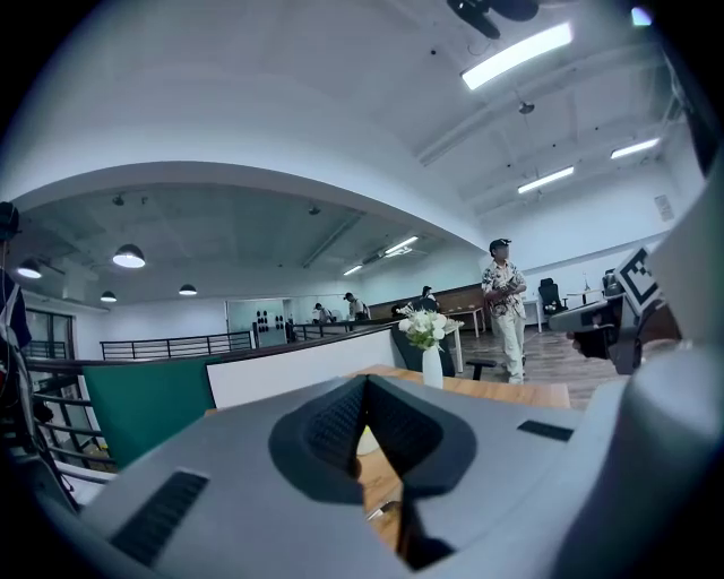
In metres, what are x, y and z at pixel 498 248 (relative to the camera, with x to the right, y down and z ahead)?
(1.551, -0.476, 1.624)

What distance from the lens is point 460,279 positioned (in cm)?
443.4

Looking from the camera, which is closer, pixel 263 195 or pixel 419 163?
pixel 419 163

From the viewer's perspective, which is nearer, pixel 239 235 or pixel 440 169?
pixel 440 169

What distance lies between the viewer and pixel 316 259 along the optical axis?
18.231 ft

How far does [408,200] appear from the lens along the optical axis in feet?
6.149

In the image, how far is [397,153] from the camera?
2.028 m

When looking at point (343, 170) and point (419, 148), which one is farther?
point (419, 148)

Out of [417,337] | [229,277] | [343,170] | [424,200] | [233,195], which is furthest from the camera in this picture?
[229,277]

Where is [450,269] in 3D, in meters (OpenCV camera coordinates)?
(2.572, -0.585, 4.642)

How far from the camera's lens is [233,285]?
455.8 centimetres

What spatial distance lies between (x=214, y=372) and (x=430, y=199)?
9.631ft

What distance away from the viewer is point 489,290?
1.695 m

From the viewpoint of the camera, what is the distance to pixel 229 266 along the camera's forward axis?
4545 mm

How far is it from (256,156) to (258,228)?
337.1 centimetres

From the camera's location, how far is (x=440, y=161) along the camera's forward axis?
7.855 ft

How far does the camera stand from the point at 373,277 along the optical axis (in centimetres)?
605.9

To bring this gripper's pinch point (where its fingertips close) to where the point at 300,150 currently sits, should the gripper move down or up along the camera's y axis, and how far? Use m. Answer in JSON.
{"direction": "up", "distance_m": 1.188}

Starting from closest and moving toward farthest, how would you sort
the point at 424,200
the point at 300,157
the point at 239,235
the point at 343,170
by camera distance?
1. the point at 300,157
2. the point at 343,170
3. the point at 424,200
4. the point at 239,235

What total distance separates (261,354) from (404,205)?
1.912m

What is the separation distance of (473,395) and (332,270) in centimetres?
545.8

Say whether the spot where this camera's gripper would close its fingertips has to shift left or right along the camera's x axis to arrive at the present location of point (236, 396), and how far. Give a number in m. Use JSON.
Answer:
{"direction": "left", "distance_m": 0.568}

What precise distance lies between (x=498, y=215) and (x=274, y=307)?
7.248 metres

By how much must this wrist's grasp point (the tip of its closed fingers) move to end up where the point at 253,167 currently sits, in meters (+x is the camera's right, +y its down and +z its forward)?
(-0.734, -0.869, 0.771)

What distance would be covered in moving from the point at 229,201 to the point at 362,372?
373.3 cm

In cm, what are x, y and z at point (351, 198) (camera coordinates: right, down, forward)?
(-10.3, -82.1, 142.0)

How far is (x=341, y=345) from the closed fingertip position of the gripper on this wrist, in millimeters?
903
